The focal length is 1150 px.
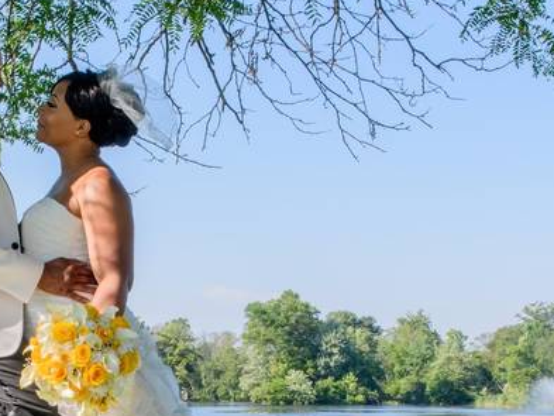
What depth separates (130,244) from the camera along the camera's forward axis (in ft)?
13.0

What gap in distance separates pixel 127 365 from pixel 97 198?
60 cm

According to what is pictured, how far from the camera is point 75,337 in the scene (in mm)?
3659

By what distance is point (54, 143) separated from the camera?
4.14 meters

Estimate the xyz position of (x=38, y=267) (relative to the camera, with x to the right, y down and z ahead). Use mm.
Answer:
(-810, 199, 3852)

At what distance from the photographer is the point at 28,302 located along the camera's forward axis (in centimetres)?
388

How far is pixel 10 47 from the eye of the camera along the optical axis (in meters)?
7.26

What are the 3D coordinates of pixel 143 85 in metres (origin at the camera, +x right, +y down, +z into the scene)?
(-0.49, -0.45, 4.23)

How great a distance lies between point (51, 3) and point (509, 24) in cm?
294

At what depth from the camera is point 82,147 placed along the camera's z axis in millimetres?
4152

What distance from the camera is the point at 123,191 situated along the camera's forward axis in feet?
13.1

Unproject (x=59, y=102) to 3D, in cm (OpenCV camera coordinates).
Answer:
(-78, -38, 413)

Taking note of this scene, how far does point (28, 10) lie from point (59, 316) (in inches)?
161

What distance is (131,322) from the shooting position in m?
3.95

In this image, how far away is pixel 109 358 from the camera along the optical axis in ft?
12.0
